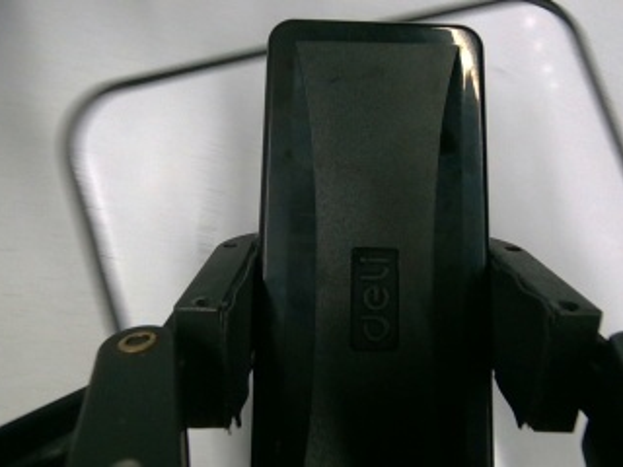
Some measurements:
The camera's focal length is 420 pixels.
> The surface at (540, 63) or the surface at (285, 154), farther from camera?
the surface at (540, 63)
> How far back from the surface at (536, 323) is the surface at (148, 283) along the optical axis? Round it.
5 cm
> Measure the straight-line distance from the surface at (536, 323) to the surface at (261, 232). Round it.
5 cm
> In this image, is the surface at (222, 269) over 17 cm away from the camera?
nope
> Is the surface at (296, 261) less than 4 cm away from where the picture was taken?
nope
> So how far away from us is the surface at (261, 232) in this picture? Round it.
8 cm
